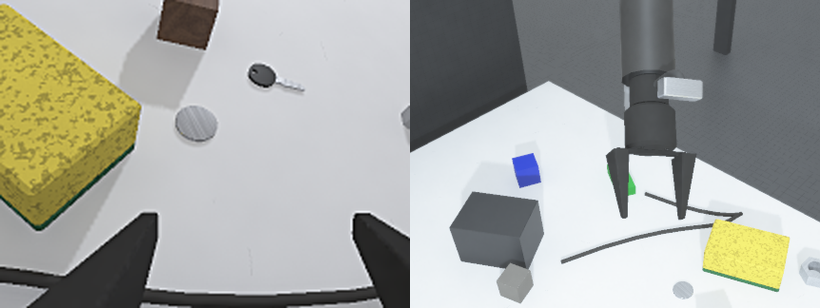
Input: Report the point-to-point distance between the key @ (x=269, y=77) and the block @ (x=188, y=9).
Output: Best guess: 7.3cm.
Input: Find which of the sponge @ (x=15, y=109) and the key @ (x=269, y=77) lies farther from the camera.
Output: The farther one is the key.
Input: Measure the point at (x=165, y=290) to the coin @ (x=196, y=124), straight line.
Output: ~9.4cm
Input: What's the camera depth reading for the point at (x=240, y=140)?
Output: It's about 23.7cm away.
Input: In the actual world, the sponge @ (x=15, y=109) is how far from the point at (x=208, y=56)?
Output: About 14.0cm.
Input: The point at (x=165, y=290) — depth?
Output: It's roughly 18.0cm from the lens.
